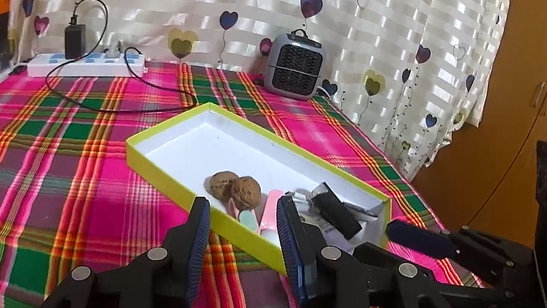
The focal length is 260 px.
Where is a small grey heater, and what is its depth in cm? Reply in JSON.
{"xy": [297, 58], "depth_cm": 50.7}
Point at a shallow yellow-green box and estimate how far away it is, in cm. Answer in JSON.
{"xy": [205, 140], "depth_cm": 34.4}
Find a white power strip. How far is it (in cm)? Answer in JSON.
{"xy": [94, 66], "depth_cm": 42.6}
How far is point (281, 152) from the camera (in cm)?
33.6
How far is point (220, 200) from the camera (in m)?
0.255
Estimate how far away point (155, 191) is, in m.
0.251
